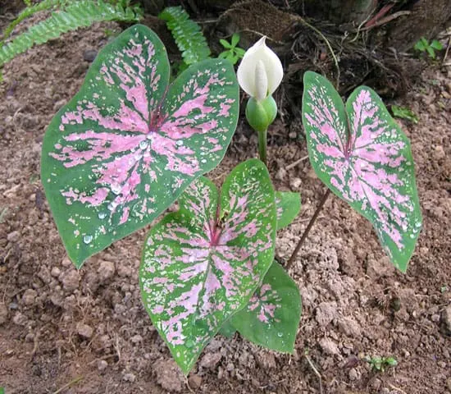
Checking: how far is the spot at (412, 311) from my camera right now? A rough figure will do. about 72 centimeters
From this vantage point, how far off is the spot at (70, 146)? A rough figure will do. about 52 centimeters
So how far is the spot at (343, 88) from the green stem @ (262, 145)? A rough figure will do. about 29 centimeters
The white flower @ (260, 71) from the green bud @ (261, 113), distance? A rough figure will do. about 4 centimeters
